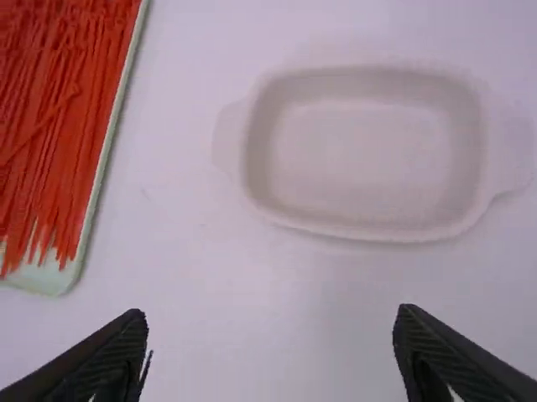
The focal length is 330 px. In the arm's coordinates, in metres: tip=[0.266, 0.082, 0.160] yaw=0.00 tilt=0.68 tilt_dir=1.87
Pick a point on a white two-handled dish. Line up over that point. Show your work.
White two-handled dish: pixel (369, 155)
Where the gripper would land: (326, 288)
Gap right in the picture ~ 0.043 m
Gap up in the picture ~ 0.114 m
Picture right, in the arm's axes = (cos(yaw), sin(yaw)) = (cos(0.00), sin(0.00)) = (1.000, 0.000)
Picture up, in the arm's axes = (-sin(yaw), cos(yaw)) = (0.000, 1.000)
Move = gap right * picture right + gap up * picture up = 0.043 * (1.000, 0.000) + 0.114 * (0.000, 1.000) = (0.043, 0.114) m
Target = tip + move = (0.266, 0.082) + (0.043, 0.114) = (0.309, 0.196) m
Distance to move = sqrt(0.043**2 + 0.114**2) = 0.122 m
Lined up before moving (within 0.02 m)? 0.122 >= 0.02, so no
